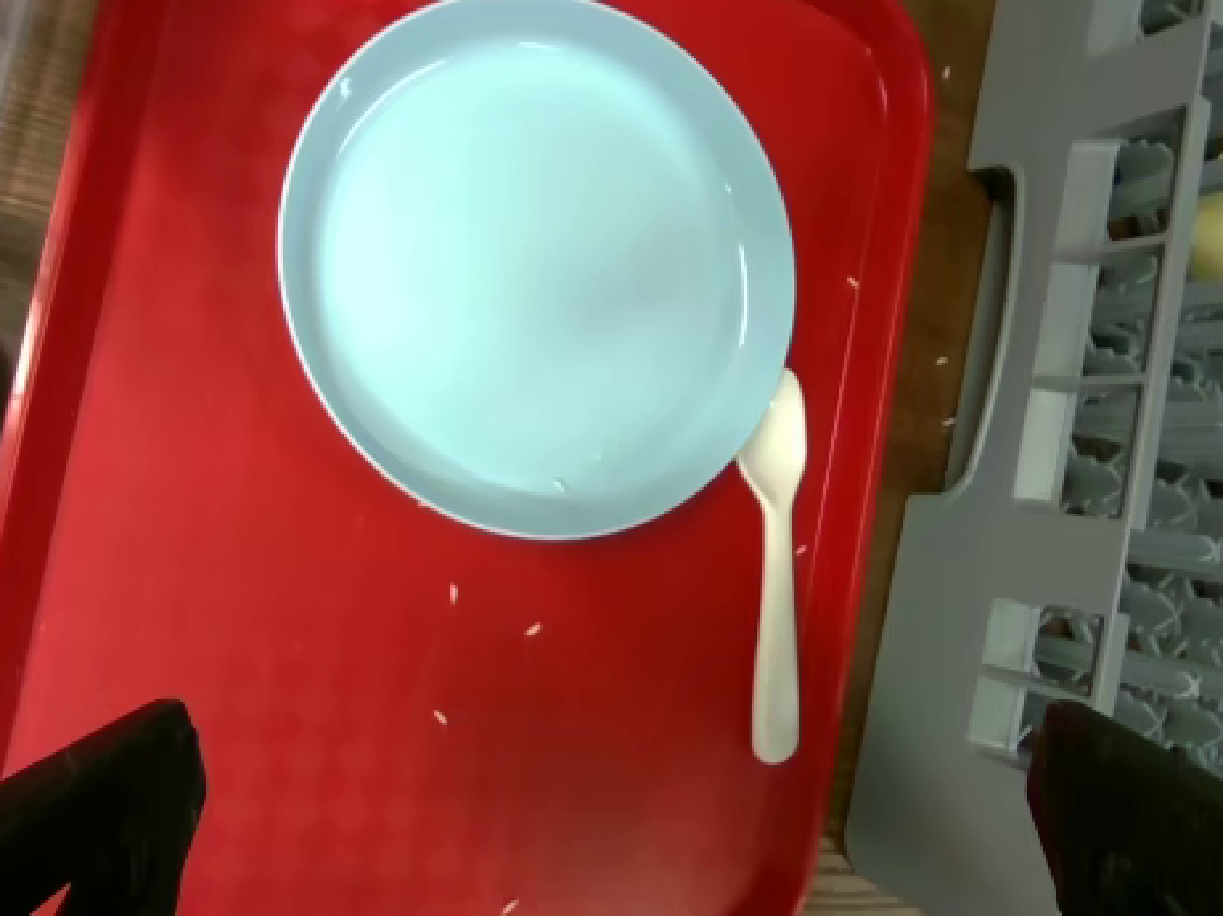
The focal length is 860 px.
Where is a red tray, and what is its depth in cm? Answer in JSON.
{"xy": [173, 623], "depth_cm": 26.4}
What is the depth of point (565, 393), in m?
0.312
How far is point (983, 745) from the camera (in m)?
0.327
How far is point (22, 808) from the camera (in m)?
0.069
